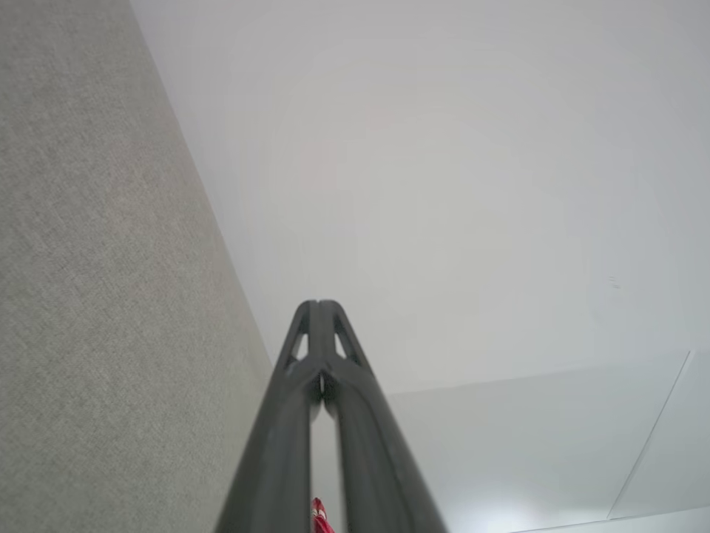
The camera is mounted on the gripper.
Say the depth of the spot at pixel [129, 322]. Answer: 21.7 cm
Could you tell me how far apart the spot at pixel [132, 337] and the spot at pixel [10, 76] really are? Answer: 15.6 cm
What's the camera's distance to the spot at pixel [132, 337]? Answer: 21.9 cm
